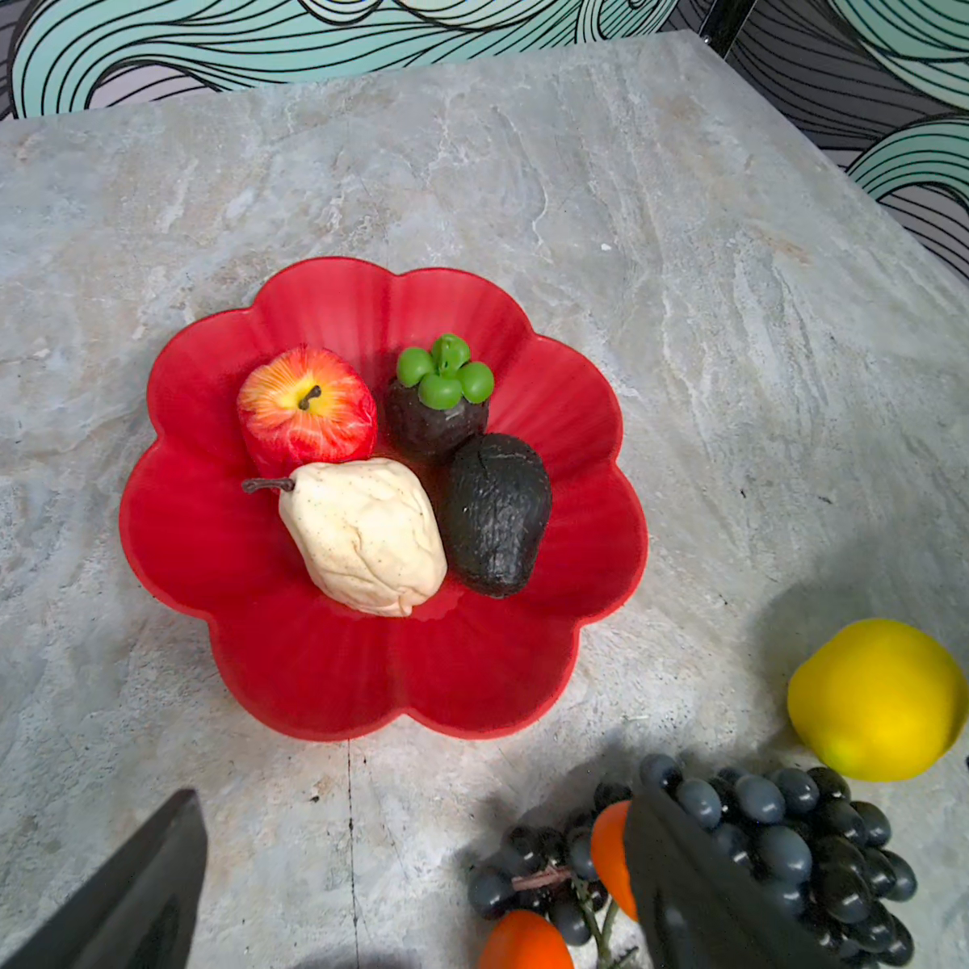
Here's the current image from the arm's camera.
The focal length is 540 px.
Q1. Suppose I flip the picture like a mirror. Where does the dark bumpy avocado-like fruit seen at [499, 482] land relative to the apple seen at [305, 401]: right or left?
A1. left

Q2. Tapping the apple on its left edge sends it which way, toward the centre or away from the centre of the image?
A2. toward the centre

Q3. If the camera pans left, does the yellow lemon leave the frame earlier or later than whatever is at the centre right now?
A3. earlier

Q4. To grab the dark bumpy avocado-like fruit seen at [499, 482], should the gripper head left or right in the camera's view?
A4. right

Q5. If I draw an arrow from the gripper to the yellow lemon, does it point right or left?
A5. right

